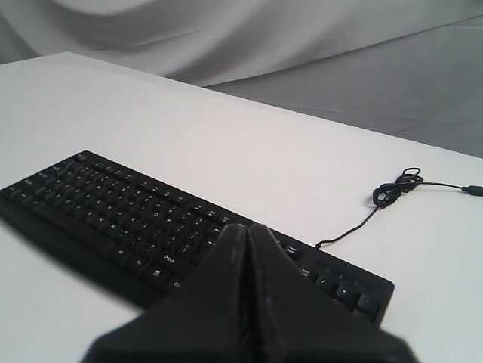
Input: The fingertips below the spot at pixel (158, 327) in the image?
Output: no
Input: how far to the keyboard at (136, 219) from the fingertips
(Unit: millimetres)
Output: 298
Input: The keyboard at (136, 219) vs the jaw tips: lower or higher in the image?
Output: higher
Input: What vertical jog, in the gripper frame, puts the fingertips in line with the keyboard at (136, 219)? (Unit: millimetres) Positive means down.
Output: 118
